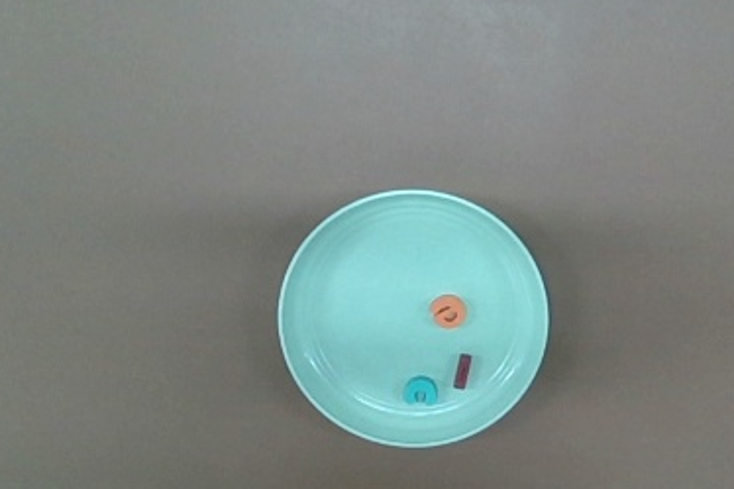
I'm wondering whether the green plate @ (358,325) is less wide than 320 millimeters. Answer: yes
Depth estimate for the green plate @ (358,325), please. In mm, please. Digits only. Answer: 579
